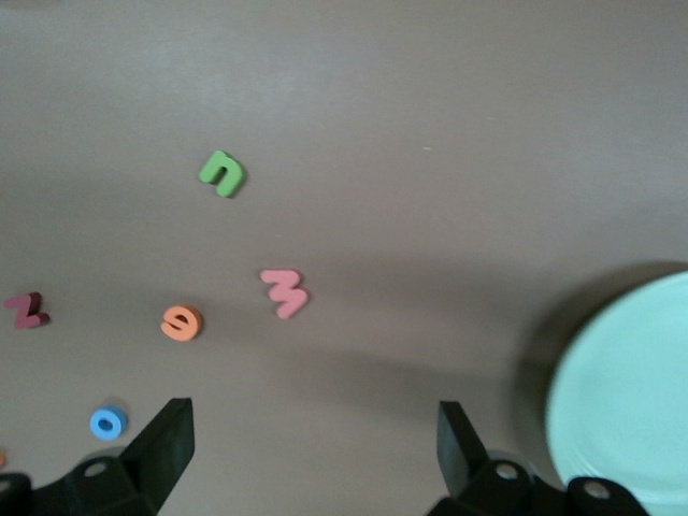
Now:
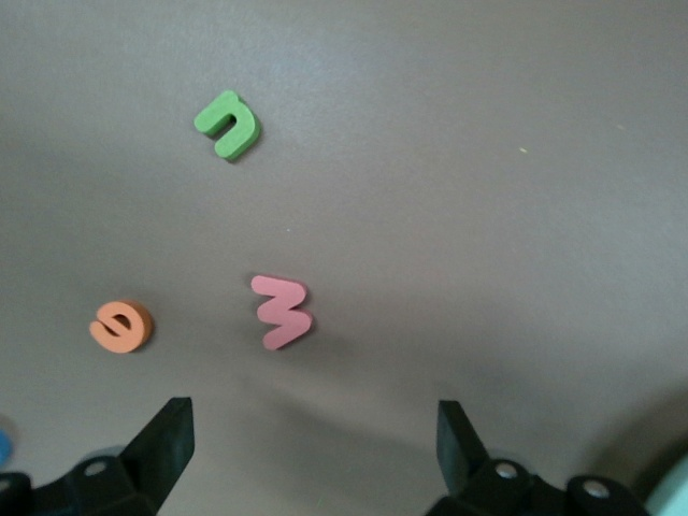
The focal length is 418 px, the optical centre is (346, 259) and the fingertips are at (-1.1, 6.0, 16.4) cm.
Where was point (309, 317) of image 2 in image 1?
[305, 292]
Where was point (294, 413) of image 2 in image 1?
[309, 359]
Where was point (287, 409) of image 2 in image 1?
[304, 357]
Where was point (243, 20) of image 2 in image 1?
[217, 101]
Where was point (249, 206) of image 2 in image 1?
[249, 225]
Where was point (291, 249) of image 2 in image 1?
[284, 248]
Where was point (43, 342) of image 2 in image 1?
[132, 342]
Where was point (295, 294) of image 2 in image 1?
[292, 278]
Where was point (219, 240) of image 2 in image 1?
[233, 251]
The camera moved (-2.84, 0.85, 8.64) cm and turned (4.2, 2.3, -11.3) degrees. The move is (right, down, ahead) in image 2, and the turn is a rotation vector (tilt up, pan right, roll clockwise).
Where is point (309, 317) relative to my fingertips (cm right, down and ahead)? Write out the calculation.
Same point in image 1: (305, 292)
Lens distortion: small
Without the rotation = (305, 292) rotated by (-4.2, -2.3, 11.3) degrees = (279, 313)
Parallax in x = 279 - 309 = -30 px
Pixels from centre = 279 - 346 = -67 px
Depth = (focal length × move right - pixels from centre × move ahead) / parallax = (418 × (-2.84) - (-67) × 8.64) / (-30) = (-1187.12 - (-578.88)) / (-30) = -608.24 / (-30) = 20.3 cm
Right of the camera = (x - centre x) × depth / focal length = (309 - 346) × 20.3 / 418 = -1.8 cm
Down from the camera = (y - centre y) × depth / focal length = (317 - 259) × 20.3 / 418 = 2.8 cm
From the fingertips = (right, down, depth) - fingertips = (-1.8, 2.8, 20.3) - (-1.1, 6.0, 16.4) = (-0.7, -3.2, 3.9) cm
Between the fingers? no
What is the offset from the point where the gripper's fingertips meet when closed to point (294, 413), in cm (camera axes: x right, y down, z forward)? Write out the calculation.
Same point in image 1: (309, 359)
Lens distortion: small
Without the rotation = (309, 359) rotated by (-4.2, -2.3, 11.3) degrees = (269, 381)
Parallax in y = 381 - 413 = -32 px
Pixels from centre = 381 - 259 = 122 px
Depth = (focal length × move down - pixels from centre × move ahead) / parallax = (418 × 0.85 - 122 × 8.64) / (-32) = (355.3 - 1054.08) / (-32) = -698.78 / (-32) = 21.8 cm
Right of the camera = (x - centre x) × depth / focal length = (294 - 346) × 21.8 / 418 = -2.7 cm
Down from the camera = (y - centre y) × depth / focal length = (413 - 259) × 21.8 / 418 = 8.0 cm
From the fingertips = (right, down, depth) - fingertips = (-2.7, 8.0, 21.8) - (-1.1, 6.0, 16.4) = (-1.6, 2.0, 5.4) cm
Between the fingers? no
